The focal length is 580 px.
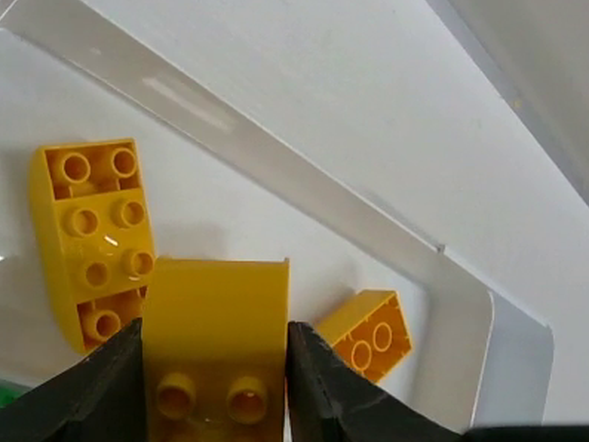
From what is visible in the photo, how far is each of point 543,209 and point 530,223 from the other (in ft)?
0.07

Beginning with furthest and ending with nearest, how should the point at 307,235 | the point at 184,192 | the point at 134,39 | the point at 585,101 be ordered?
1. the point at 585,101
2. the point at 307,235
3. the point at 184,192
4. the point at 134,39

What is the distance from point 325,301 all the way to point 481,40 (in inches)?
8.54

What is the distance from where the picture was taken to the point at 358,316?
0.829 feet

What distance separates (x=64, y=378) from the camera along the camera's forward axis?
9.7cm

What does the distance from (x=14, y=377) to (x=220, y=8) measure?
16.0cm

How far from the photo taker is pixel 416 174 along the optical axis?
0.33 m

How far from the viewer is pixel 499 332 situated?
0.35 meters

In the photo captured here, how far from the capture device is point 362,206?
0.24 metres

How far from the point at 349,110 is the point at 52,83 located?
0.488ft

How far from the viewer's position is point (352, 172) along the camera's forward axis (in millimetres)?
288

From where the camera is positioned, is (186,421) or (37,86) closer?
(186,421)

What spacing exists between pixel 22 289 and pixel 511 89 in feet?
1.15

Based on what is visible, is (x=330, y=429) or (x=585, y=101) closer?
(x=330, y=429)

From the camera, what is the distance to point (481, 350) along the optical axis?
29.5 centimetres

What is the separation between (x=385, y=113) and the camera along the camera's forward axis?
311 millimetres

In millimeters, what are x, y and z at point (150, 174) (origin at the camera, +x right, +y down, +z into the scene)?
(-52, -17, 208)

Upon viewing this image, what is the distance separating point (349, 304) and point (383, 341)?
0.076 ft

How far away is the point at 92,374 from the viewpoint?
0.326 feet

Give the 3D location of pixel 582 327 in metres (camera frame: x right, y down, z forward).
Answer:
(0.236, 0.088, 0.486)

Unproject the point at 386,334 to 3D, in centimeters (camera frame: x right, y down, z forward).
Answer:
(4.1, 5.1, 26.1)

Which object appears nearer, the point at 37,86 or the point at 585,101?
the point at 37,86

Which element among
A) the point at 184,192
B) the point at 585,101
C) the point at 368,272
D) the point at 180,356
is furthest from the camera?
the point at 585,101
